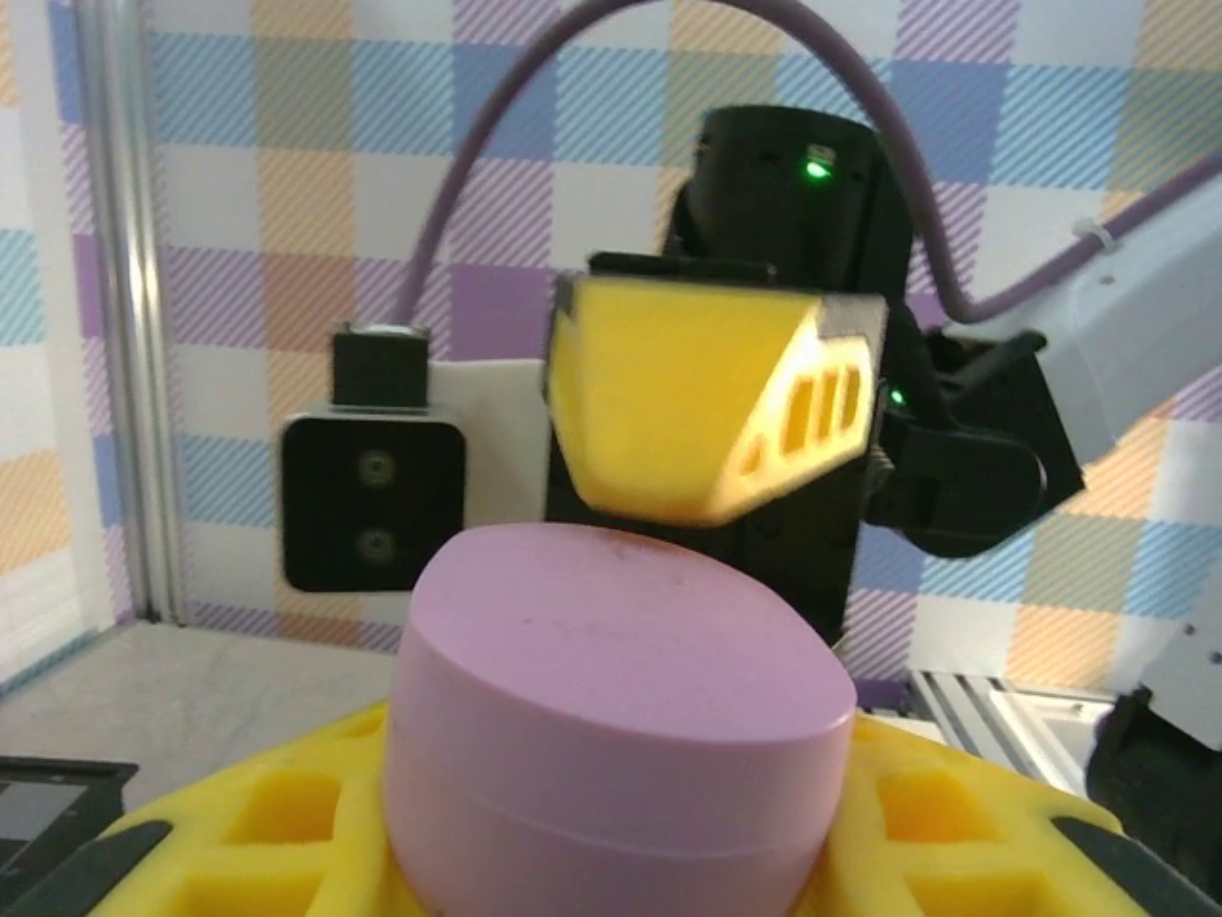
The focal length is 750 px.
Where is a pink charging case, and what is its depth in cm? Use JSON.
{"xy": [617, 740], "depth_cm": 5.4}
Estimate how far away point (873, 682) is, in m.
0.69
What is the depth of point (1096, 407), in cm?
24.5
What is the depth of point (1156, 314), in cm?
24.6
